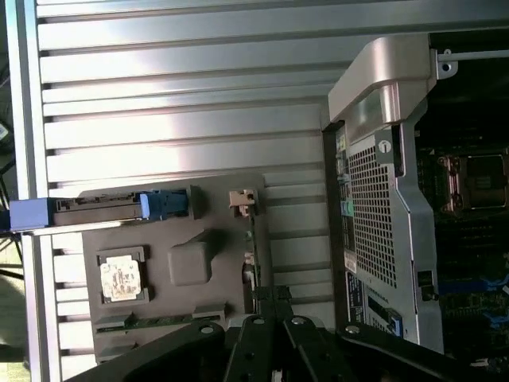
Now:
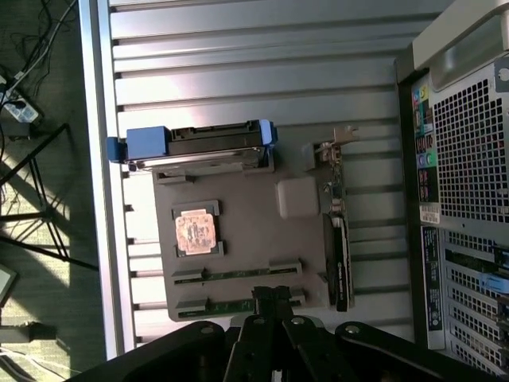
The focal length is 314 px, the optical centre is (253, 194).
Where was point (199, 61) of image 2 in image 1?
[128, 106]
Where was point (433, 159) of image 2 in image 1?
[351, 209]
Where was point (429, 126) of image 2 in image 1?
[347, 176]
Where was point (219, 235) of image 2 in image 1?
[146, 281]
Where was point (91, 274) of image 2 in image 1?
hidden
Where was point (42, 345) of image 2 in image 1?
[8, 368]
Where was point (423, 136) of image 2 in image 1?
[344, 184]
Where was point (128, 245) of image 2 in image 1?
[56, 290]
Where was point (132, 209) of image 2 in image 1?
[62, 253]
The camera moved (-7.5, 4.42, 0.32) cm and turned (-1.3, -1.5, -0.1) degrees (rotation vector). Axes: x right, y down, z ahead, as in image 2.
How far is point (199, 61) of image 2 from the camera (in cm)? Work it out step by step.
In image 1: (128, 106)
Lens distortion: small
With the camera's turn undone = (128, 106) rotated by (1.3, 1.5, 0.1) degrees = (137, 99)
Parallax in x = 137 - 199 = -62 px
Pixels from centre = 137 - 253 = -116 px
Depth = (focal length · move right - pixels from centre · move ahead) / parallax = (314 · (-7.5) - (-116) · 0.32) / (-62) = (-2355 - (-37.12)) / (-62) = -2317.88 / (-62) = 37.4 cm
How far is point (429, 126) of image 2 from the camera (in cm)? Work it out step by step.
In image 1: (347, 176)
Lens distortion: small
With the camera's turn undone = (347, 176) rotated by (1.3, 1.5, 0.1) degrees = (356, 169)
Parallax in x = 356 - 429 = -73 px
Pixels from centre = 356 - 253 = 103 px
Depth = (focal length · move right - pixels from centre · move ahead) / parallax = (314 · (-7.5) - 103 · 0.32) / (-73) = (-2355 - 32.96) / (-73) = -2387.96 / (-73) = 32.7 cm
